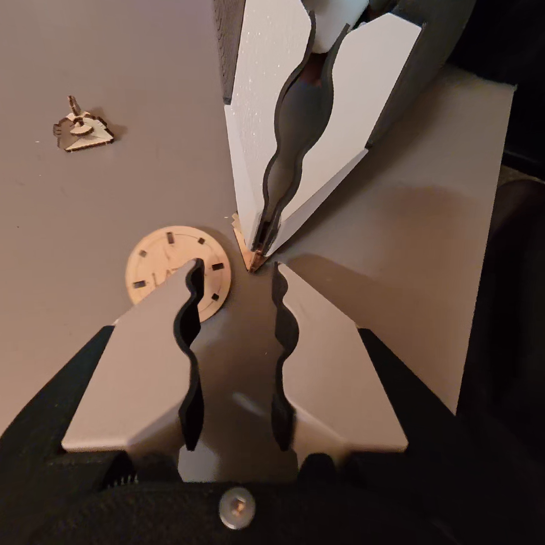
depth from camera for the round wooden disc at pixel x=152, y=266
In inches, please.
6.5 in

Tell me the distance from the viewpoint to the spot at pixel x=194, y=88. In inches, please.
8.6 in

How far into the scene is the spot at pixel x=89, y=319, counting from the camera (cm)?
14.8 cm

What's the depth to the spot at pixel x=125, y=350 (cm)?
8.0 cm

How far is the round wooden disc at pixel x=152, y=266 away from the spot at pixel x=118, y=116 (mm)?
108 mm

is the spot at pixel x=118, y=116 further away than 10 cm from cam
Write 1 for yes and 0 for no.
1

